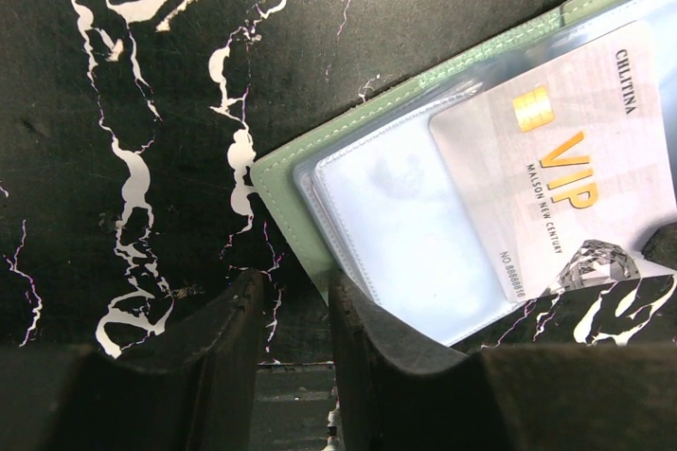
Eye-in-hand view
How far ahead of your fingertips is the VIP credit card at (551, 142), counting only the way the gripper faces? Reply in plain English. 0.4 inches more.
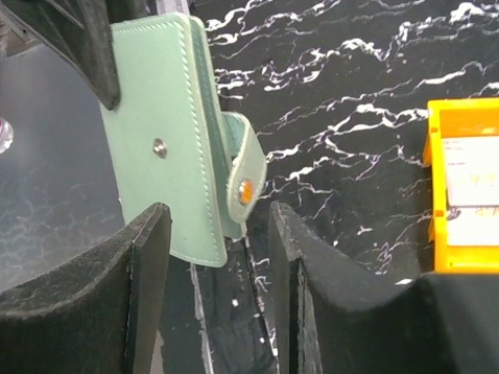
How far ahead of your fingertips is the wallet at (186, 148), counting only the way the gripper faces? Reply in plain English. 1.5 inches more.
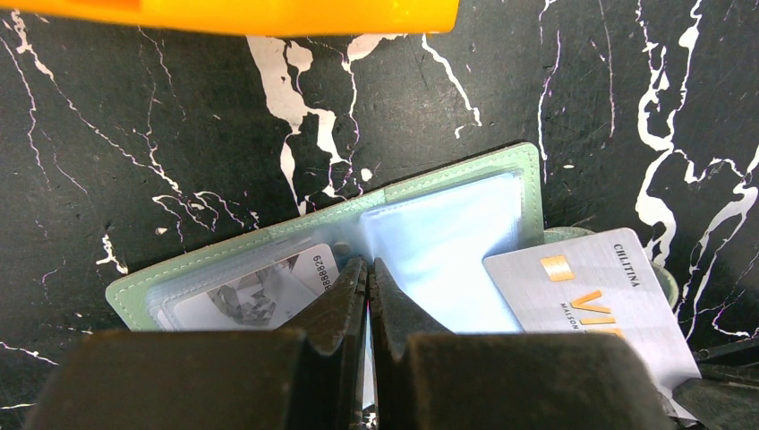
How far ahead of your fingertips is the sage-green card holder at (344, 226), counting only the way the gripper faces? Reply in plain English. 0.2 inches more.
